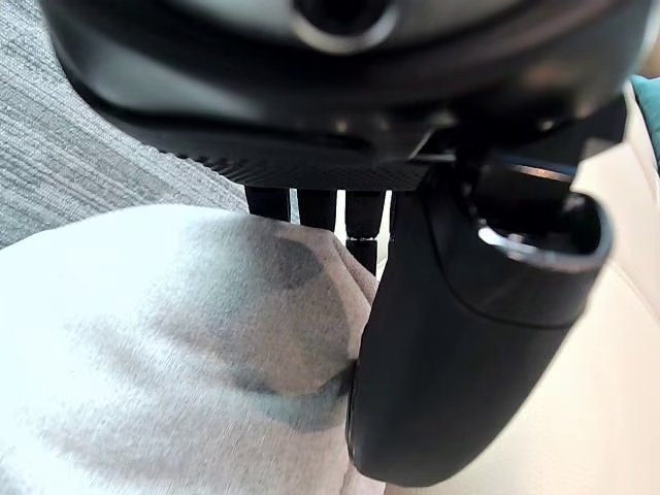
### Answer this for the image: pixel (x=275, y=286) closer to the camera than pixel (x=85, y=129)? Reply YES or NO.
YES.

### Pixel (x=417, y=426) or pixel (x=558, y=15): which one is nearer the camera?
Pixel (x=558, y=15).

### the depth at pixel (x=114, y=189), in millimetres?
405 mm.

